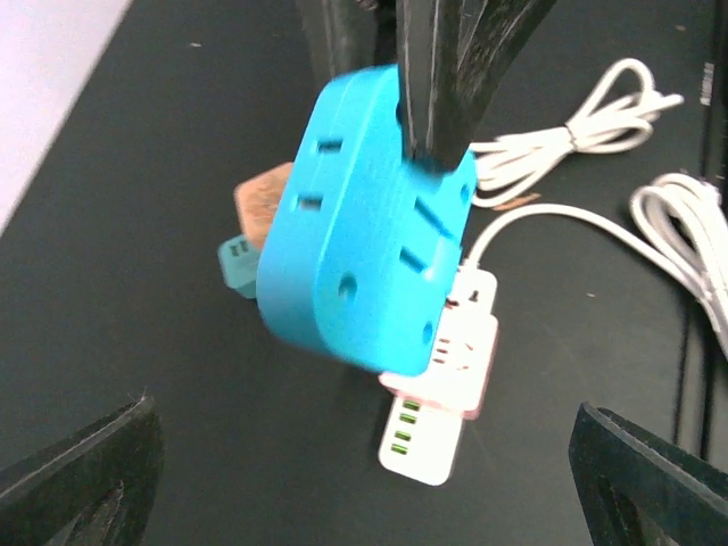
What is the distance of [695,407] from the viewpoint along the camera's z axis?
30.4 centimetres

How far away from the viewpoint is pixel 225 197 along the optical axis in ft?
1.527

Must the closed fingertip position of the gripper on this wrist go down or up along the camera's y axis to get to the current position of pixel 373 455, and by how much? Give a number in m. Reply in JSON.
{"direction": "down", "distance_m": 0.106}

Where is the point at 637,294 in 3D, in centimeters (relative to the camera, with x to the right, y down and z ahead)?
(20.7, 1.4, 33.7)

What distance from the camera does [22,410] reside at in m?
0.440

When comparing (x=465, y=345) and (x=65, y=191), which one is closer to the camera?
(x=465, y=345)

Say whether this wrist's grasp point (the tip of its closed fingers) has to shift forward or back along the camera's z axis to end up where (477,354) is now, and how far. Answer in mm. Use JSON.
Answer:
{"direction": "forward", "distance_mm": 167}

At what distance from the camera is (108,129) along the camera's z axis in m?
0.548

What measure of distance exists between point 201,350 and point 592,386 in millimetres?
329

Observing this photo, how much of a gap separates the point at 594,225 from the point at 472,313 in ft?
0.538

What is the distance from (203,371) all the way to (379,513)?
0.196 metres

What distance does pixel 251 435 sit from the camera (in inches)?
14.70

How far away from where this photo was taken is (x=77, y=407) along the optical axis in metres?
0.425

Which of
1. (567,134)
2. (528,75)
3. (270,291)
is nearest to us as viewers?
(270,291)

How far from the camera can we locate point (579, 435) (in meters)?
0.091

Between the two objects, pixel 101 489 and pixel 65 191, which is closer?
pixel 101 489

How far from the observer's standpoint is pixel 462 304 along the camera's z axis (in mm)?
334

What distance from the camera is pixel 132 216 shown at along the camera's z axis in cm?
48.9

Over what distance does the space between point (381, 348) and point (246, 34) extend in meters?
0.563

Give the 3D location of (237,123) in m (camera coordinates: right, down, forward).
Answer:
(-0.144, -0.170, 0.497)

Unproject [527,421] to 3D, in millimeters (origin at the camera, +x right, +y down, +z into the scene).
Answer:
(119, 107, 327)

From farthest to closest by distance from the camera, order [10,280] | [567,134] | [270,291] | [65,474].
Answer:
[10,280], [567,134], [270,291], [65,474]

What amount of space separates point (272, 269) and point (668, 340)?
1.110ft

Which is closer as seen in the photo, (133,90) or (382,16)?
(382,16)

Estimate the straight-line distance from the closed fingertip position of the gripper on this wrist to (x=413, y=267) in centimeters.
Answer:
4.0

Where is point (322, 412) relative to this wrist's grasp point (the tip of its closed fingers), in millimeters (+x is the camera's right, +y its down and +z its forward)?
(-36, 78, 270)

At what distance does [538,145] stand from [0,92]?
1.965ft
